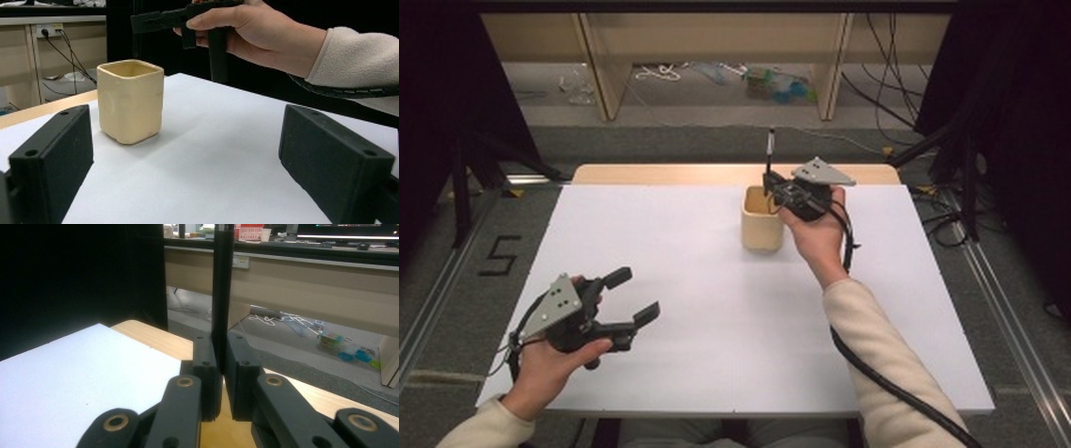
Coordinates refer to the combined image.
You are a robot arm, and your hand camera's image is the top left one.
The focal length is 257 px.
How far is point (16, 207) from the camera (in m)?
0.06
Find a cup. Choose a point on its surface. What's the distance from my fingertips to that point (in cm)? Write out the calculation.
Where the fingertips would meet: pixel (188, 118), depth ~ 11.4 cm
Cup: pixel (130, 100), depth ~ 35.0 cm
Ahead = object depth - fingertip depth = 35.0 - 11.4 = 23.6 cm
Right of the fingertips ~ -5.9 cm
Down from the fingertips ~ -0.8 cm
Total distance = sqrt(ahead**2 + right**2 + down**2) = sqrt(23.6**2 + (-5.9)**2 + (-0.8)**2) = 24.3 cm
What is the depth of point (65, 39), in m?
1.64
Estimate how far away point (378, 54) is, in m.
0.27
